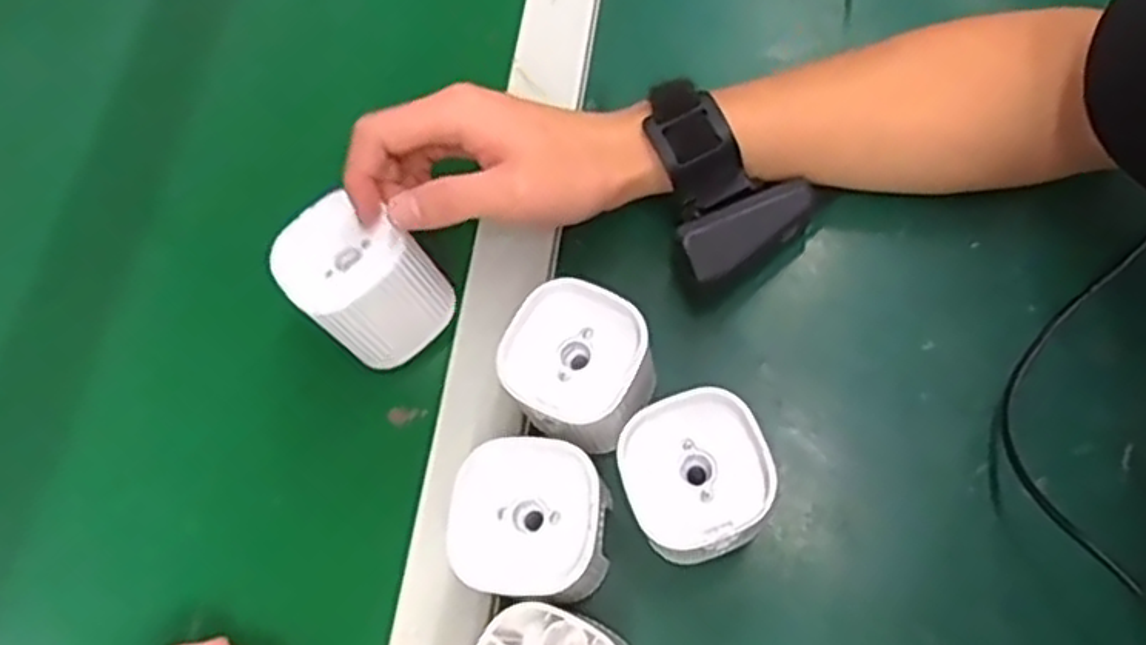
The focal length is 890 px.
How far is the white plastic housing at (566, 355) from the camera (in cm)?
38.1
